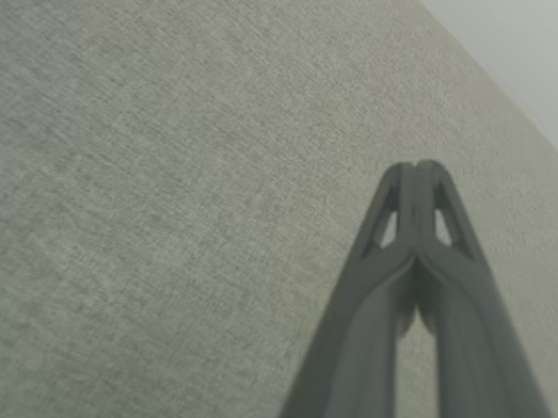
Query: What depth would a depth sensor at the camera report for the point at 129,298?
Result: Close to 0.176 metres.
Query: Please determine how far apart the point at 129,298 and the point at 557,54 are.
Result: Roughly 0.609 metres in a straight line.
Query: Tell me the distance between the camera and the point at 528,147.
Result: Estimated at 0.391 metres.
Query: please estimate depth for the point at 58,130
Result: I'd estimate 0.182 metres.
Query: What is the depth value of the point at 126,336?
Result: I'd estimate 0.173 metres.
